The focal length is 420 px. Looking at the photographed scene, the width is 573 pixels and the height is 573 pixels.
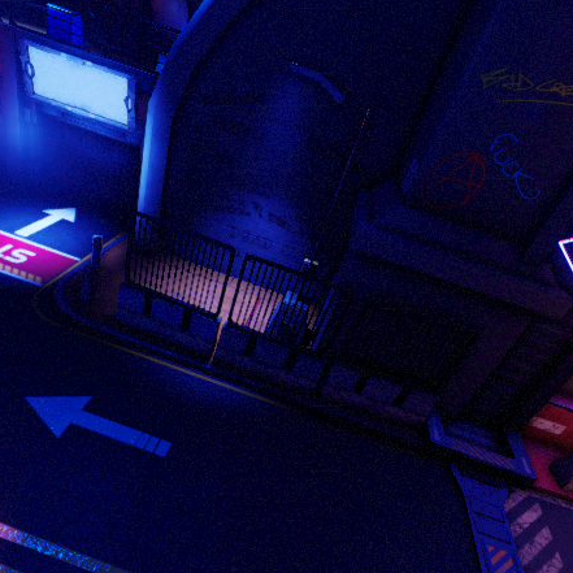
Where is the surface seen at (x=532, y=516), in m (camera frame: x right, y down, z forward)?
(5.28, 5.00, 8.87)

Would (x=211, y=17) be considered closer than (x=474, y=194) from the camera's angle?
No

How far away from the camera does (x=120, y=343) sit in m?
9.53

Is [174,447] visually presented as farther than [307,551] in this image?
Yes

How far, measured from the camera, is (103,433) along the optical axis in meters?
7.29

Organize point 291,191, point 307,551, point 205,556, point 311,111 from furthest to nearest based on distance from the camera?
1. point 291,191
2. point 311,111
3. point 307,551
4. point 205,556

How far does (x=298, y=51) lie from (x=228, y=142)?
2.75 metres

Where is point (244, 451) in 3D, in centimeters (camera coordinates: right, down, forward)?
(-84, 332, 796)

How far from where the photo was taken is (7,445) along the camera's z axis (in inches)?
256

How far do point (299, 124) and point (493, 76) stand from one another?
483 cm

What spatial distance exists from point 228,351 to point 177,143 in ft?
20.6

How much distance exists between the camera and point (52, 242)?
1247 centimetres

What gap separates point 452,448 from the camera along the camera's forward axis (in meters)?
9.30

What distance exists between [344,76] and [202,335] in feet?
23.5

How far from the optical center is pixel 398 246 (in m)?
8.59

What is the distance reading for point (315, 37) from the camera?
1060 centimetres

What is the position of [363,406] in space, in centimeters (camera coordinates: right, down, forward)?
(179, 286, 971)

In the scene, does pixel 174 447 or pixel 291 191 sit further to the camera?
pixel 291 191

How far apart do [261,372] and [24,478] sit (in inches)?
204

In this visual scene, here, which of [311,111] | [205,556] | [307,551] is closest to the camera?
[205,556]

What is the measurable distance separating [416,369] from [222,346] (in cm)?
467

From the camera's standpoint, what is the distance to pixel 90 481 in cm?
642

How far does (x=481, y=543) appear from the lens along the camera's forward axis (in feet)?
25.4
